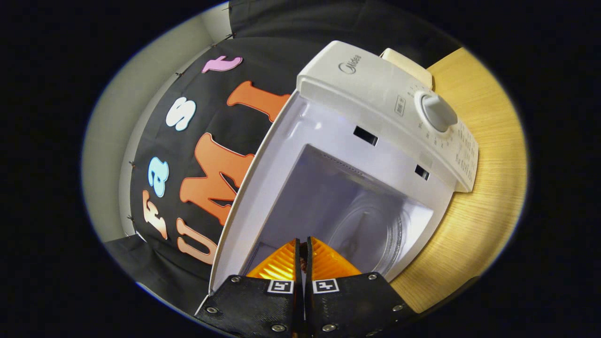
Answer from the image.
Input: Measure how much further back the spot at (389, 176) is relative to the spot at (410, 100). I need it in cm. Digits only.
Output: 3.3
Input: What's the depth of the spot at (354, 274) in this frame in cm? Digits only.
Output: 7.5
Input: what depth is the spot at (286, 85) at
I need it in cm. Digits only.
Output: 59.8
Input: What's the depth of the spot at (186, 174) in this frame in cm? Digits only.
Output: 56.8
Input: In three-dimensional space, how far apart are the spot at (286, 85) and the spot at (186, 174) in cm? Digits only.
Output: 67.7
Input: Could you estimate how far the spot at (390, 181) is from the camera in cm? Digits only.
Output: 11.9
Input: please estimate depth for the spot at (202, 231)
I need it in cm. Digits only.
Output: 57.3
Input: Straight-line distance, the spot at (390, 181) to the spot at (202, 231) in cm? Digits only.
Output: 80.2
